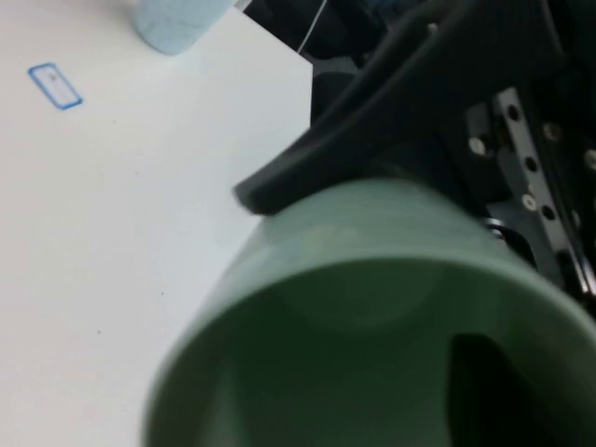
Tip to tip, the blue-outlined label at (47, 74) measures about 4 cm.
